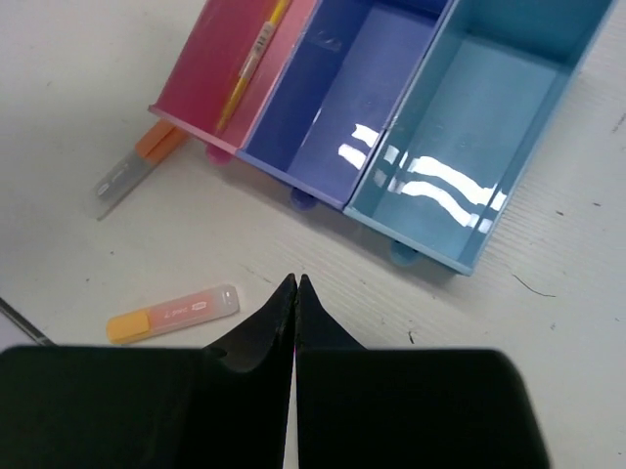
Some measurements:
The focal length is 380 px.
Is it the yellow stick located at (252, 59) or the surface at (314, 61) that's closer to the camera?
surface at (314, 61)
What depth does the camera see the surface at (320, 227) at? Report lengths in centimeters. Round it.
29
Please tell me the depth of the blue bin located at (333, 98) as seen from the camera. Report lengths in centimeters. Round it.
29
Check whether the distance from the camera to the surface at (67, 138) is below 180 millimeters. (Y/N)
N.
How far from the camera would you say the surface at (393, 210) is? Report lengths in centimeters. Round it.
27
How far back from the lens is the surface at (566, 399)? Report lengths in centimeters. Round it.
24
